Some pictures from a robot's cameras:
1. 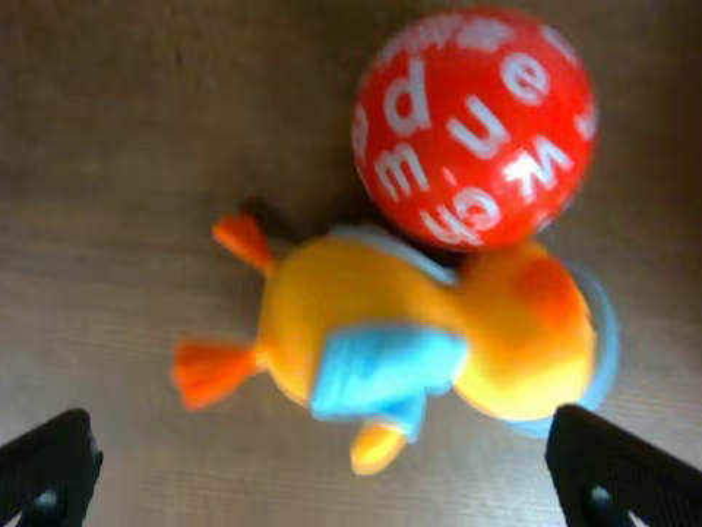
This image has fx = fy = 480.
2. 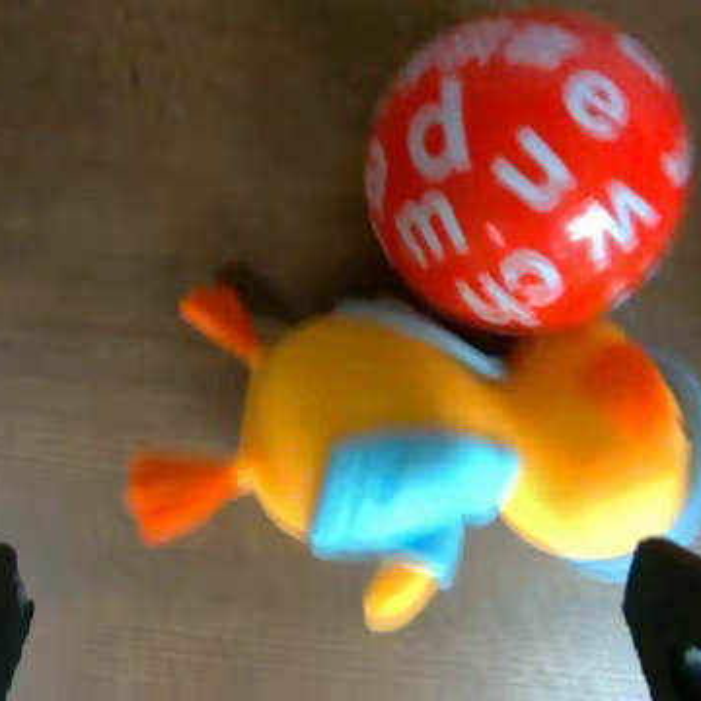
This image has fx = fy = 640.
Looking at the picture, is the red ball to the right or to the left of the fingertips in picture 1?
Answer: right
